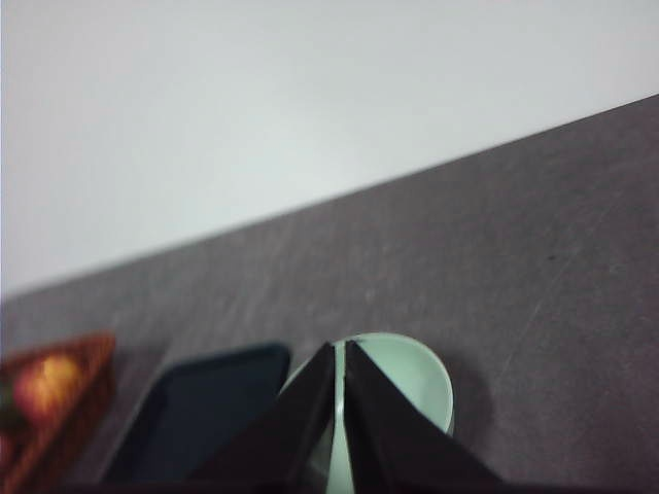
camera depth of the point at (631, 337): 348 millimeters.
the point at (291, 243) depth from viewpoint: 678 millimeters.
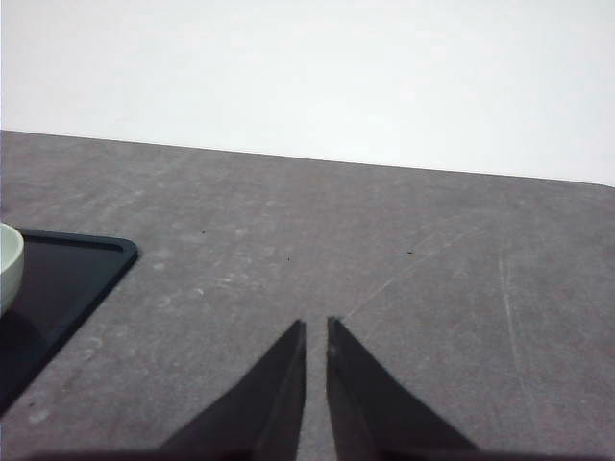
camera depth of the point at (406, 333): 346 millimeters.
the point at (62, 395) depth from viewpoint: 271 millimeters.
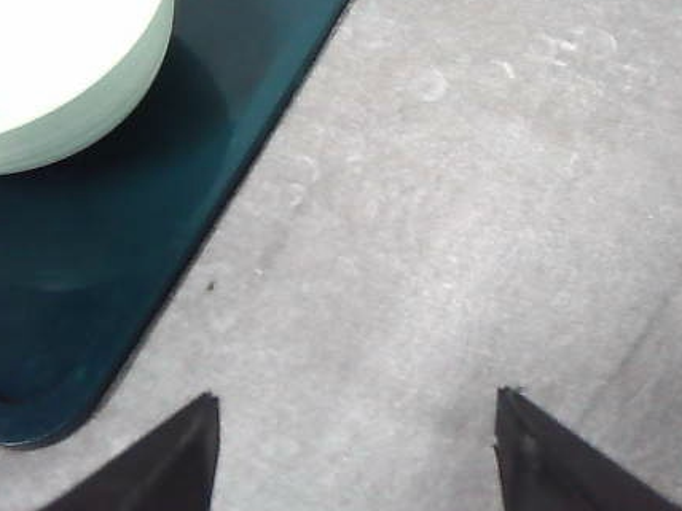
camera depth of the point at (141, 81): 236 millimeters.
the point at (179, 215) depth from viewpoint: 259 millimeters.
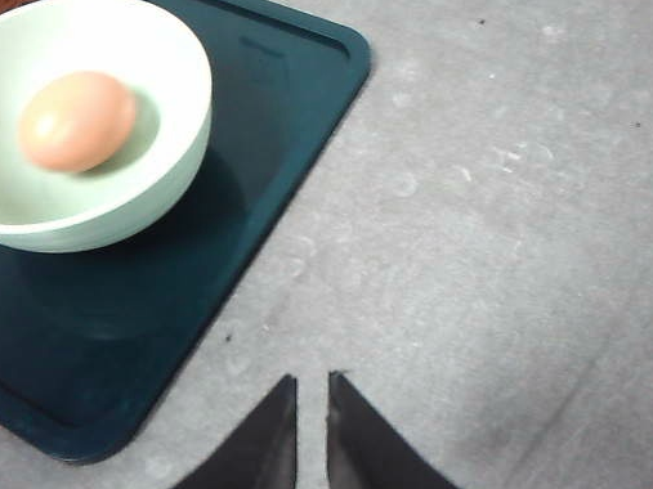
camera depth of the point at (622, 470): 228 millimeters.
the point at (68, 30) depth from viewpoint: 280 millimeters.
